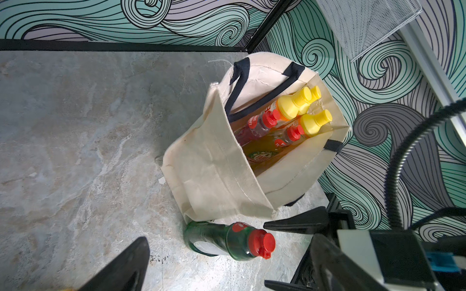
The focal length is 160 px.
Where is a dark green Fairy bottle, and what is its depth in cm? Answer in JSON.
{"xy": [241, 241], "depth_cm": 22.0}
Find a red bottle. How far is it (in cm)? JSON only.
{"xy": [259, 124], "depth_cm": 32.3}
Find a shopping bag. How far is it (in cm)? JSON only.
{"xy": [217, 188], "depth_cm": 22.7}
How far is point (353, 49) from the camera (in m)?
0.475
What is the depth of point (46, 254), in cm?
23.4
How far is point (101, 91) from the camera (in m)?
0.345
